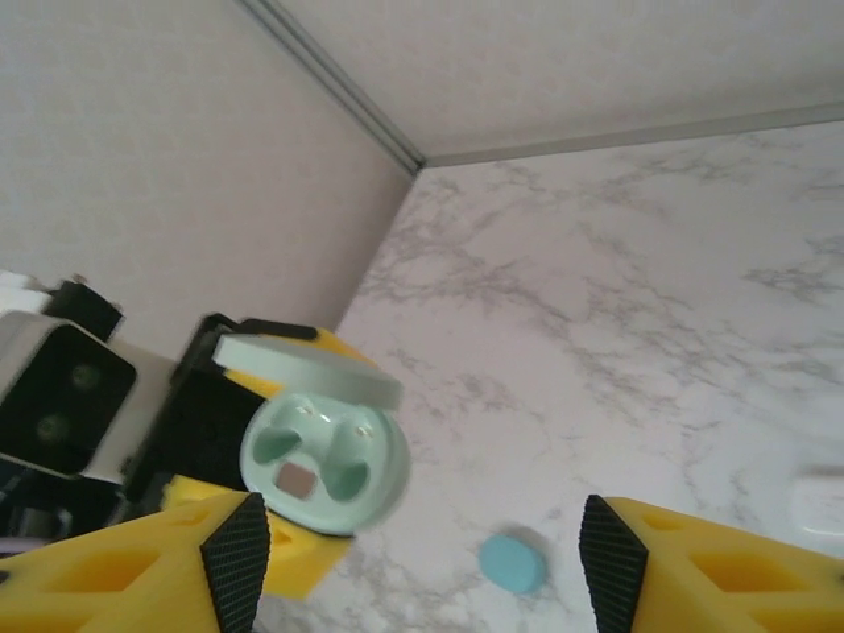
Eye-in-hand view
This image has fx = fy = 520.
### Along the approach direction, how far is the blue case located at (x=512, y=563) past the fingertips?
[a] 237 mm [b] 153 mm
[a] 237 mm

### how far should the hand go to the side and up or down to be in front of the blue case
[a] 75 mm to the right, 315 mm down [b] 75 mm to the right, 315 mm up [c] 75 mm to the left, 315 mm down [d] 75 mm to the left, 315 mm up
[a] 75 mm to the right, 315 mm down

